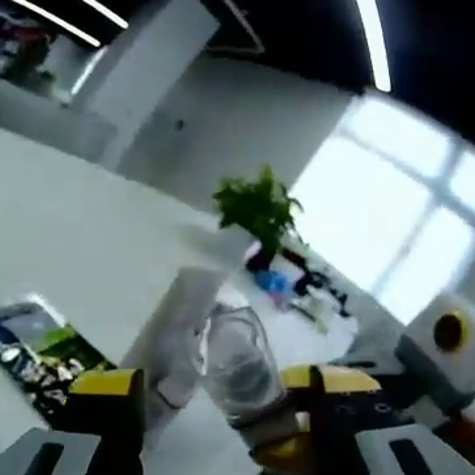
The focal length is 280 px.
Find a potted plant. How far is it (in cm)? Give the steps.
Location: (258, 204)
Opposite edges: (235, 178), (280, 246)
Size in pixels = √((280 − 235)² + (246 − 178)²) = 82 px
Physical size ≈ 32.0 cm
Depth = focal length × physical size / size in pixels = 280 × 32.0 / 82 = 109.3 cm
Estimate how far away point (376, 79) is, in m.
1.803
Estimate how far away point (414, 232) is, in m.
1.909
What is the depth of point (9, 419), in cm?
14.9
